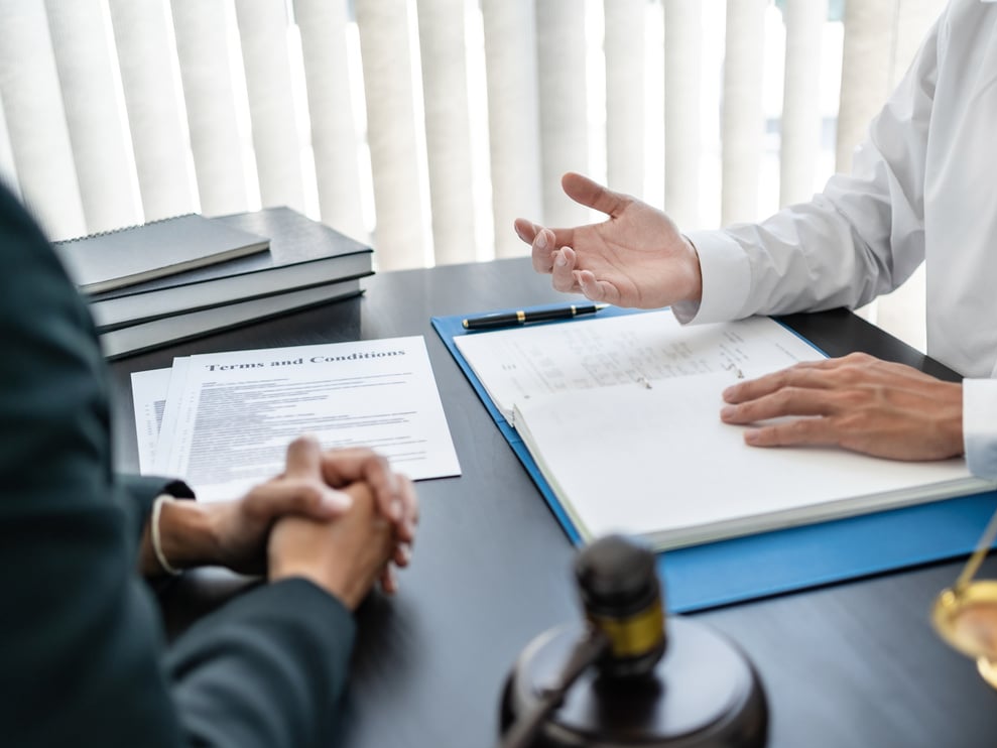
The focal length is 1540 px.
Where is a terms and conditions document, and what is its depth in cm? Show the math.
Pixel: (297, 401)
Edge pixels: (140, 450), (438, 399)
Size in the image = √((438 − 140)² + (450 − 399)²) = 302 px
True size ≈ 23.6 cm
Distance from the camera = focal length × true size / size in the image = 1540 × 23.6 / 302 = 120.3 cm
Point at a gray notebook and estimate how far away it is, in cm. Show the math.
Pixel: (153, 252)
Edge pixels: (65, 264), (265, 237)
Size in the image = √((265 − 65)² + (264 − 237)²) = 202 px
True size ≈ 18.2 cm
Distance from the camera = focal length × true size / size in the image = 1540 × 18.2 / 202 = 138.8 cm
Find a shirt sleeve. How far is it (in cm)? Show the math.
Pixel: (834, 225)
Edge pixels: (686, 322), (940, 48)
Size in the image = √((940 − 686)² + (322 − 48)²) = 374 px
True size ≈ 36.5 cm
Distance from the camera = focal length × true size / size in the image = 1540 × 36.5 / 374 = 150.3 cm
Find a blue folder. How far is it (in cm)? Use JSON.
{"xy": [790, 544], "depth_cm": 101.3}
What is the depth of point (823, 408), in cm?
113.5
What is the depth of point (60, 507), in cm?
74.4
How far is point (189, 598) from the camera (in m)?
0.97
